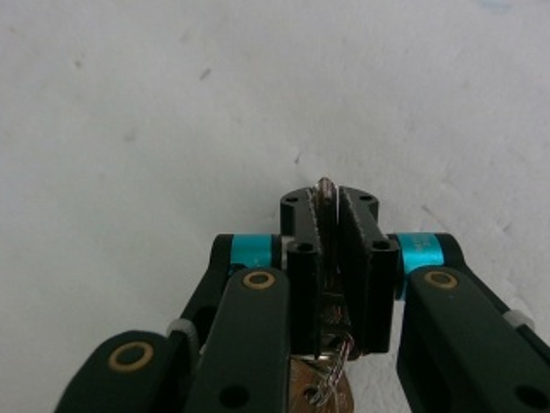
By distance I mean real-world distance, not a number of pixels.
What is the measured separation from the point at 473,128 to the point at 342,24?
5.5 cm

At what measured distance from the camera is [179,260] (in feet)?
0.401

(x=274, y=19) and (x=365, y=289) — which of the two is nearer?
(x=365, y=289)

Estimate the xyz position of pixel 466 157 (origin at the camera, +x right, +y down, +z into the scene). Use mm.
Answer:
(62, -16, 118)

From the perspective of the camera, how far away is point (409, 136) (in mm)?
119

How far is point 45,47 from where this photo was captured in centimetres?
13.1

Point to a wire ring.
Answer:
[334, 367]

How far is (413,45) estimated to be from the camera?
121 millimetres

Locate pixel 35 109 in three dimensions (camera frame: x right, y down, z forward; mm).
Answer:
(-82, -33, 130)

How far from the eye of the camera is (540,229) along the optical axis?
114 millimetres

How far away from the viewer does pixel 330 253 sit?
3.99 inches

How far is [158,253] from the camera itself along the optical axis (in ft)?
0.403

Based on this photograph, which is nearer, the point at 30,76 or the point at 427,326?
the point at 427,326

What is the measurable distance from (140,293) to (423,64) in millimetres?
119

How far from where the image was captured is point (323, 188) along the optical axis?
4.61 inches

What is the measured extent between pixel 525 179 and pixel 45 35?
0.551 ft

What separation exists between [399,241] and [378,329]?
0.79 inches
